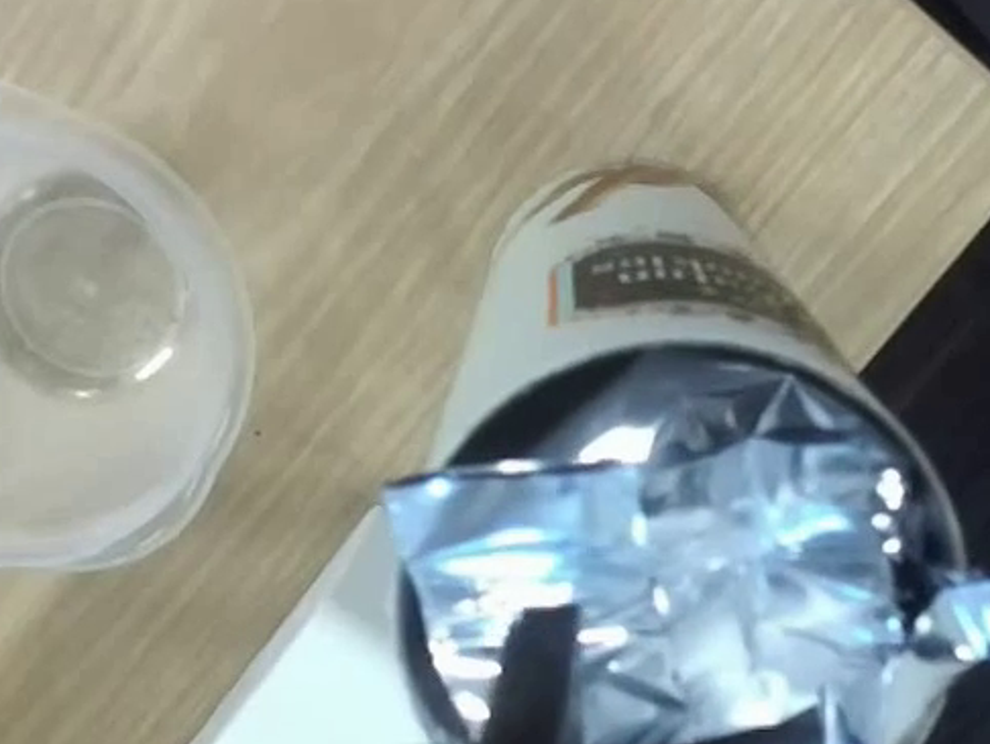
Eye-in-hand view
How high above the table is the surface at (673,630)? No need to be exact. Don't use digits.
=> Twenty centimetres
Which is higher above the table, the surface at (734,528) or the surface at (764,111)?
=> The surface at (734,528)
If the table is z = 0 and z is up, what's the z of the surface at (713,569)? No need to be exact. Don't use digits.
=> Twenty centimetres
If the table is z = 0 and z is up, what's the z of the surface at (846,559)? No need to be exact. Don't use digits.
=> Twenty-one centimetres
